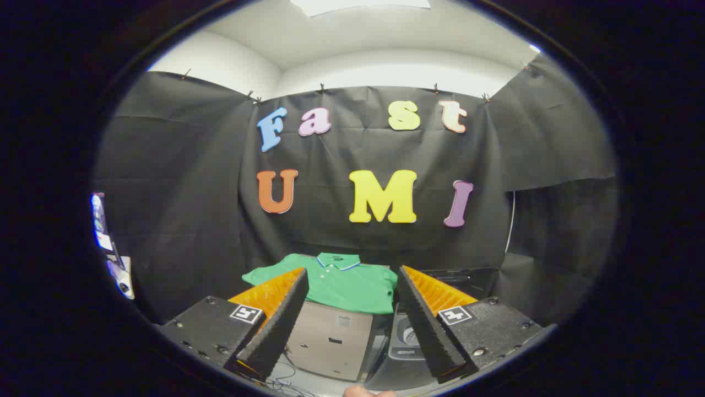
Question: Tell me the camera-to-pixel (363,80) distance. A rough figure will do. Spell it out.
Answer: Ninety-four centimetres.

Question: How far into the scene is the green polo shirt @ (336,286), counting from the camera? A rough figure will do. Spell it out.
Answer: Forty-one centimetres.

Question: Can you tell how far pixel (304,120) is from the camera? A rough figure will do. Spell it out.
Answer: Ninety-seven centimetres.

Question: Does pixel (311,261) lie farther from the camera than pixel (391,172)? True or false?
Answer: False.

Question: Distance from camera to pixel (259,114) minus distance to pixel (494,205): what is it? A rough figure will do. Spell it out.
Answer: Twenty-four centimetres.

